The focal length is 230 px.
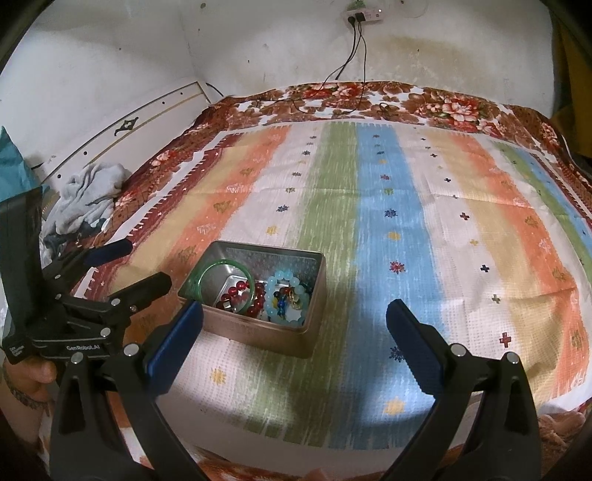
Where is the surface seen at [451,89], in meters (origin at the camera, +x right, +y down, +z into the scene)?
(0.767, -0.739, 0.735)

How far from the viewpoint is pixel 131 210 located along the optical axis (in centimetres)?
49.6

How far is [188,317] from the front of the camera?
0.091 m

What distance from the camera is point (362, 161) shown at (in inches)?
19.37

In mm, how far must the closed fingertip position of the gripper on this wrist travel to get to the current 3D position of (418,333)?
71

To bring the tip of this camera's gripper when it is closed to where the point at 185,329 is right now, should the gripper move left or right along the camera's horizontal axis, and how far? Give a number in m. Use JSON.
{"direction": "left", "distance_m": 0.050}

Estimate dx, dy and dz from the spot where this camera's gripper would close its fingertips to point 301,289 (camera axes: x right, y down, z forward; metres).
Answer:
(0.006, 0.024, 0.138)

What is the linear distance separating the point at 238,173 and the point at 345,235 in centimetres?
33.4

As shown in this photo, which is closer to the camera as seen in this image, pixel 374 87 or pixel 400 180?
pixel 400 180

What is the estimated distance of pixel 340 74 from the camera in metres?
0.898

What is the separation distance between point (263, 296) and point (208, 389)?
0.448 ft

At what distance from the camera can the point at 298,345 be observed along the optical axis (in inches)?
7.62

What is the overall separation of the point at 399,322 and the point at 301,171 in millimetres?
443

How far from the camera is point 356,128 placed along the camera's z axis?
0.645 m

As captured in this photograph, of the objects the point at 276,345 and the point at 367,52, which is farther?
the point at 367,52

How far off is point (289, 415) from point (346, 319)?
0.413ft

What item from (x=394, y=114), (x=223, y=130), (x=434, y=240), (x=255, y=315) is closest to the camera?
(x=255, y=315)

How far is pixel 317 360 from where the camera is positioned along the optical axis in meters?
0.214

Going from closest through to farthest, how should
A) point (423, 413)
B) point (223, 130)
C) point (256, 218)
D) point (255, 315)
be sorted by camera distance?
point (423, 413) → point (255, 315) → point (256, 218) → point (223, 130)

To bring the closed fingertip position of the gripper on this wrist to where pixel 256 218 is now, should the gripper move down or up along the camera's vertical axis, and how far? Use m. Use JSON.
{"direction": "up", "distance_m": 0.073}

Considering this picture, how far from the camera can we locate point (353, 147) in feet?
1.797

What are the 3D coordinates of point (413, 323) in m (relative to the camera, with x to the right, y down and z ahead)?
(0.051, 0.037, 0.085)

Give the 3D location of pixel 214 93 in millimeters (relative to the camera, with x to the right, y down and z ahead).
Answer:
(-500, -892, 1118)

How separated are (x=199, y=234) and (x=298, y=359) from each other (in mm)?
282

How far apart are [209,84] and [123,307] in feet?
4.810

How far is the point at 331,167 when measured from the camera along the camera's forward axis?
493 millimetres
